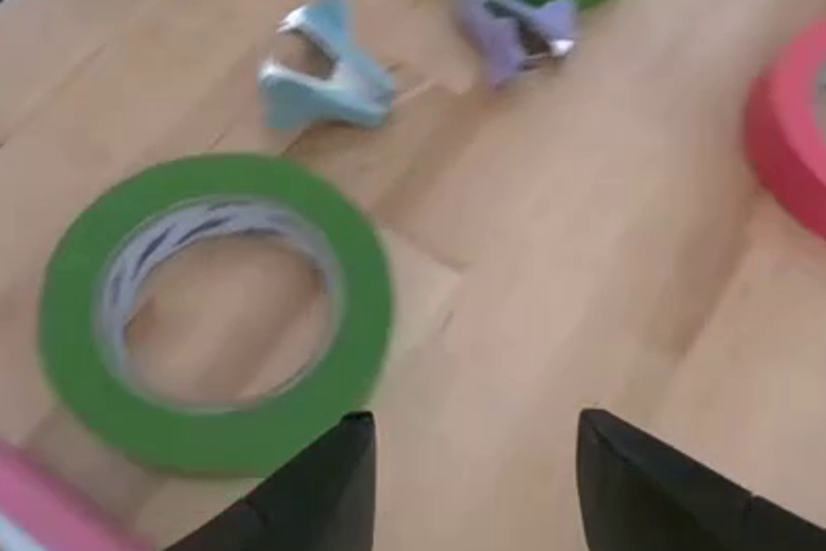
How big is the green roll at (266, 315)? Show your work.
Real size ≈ 11.8 cm
Endpoints: (40, 315), (391, 315)
Apparent size = 391 - 40 = 351 px
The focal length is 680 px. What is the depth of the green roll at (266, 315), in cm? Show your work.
Distance from the camera = focal length * real size / apparent size = 680 * 11.8 / 351 = 22.9 cm
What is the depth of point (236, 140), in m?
0.287
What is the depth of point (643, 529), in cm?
8.2
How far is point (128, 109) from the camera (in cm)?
28.5
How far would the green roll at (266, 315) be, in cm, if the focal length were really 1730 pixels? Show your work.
Distance from the camera = focal length * real size / apparent size = 1730 * 11.8 / 351 = 58.2 cm
